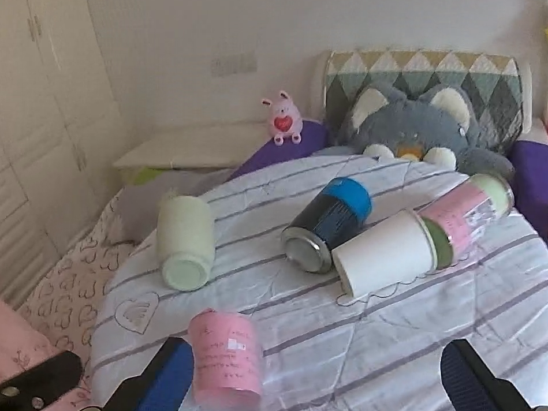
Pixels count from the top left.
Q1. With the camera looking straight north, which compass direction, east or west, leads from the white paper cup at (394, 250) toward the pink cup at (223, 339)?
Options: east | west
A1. west

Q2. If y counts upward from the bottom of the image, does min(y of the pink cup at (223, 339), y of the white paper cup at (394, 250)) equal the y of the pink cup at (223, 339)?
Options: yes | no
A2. yes

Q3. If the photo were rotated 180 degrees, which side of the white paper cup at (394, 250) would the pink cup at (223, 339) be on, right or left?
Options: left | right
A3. right

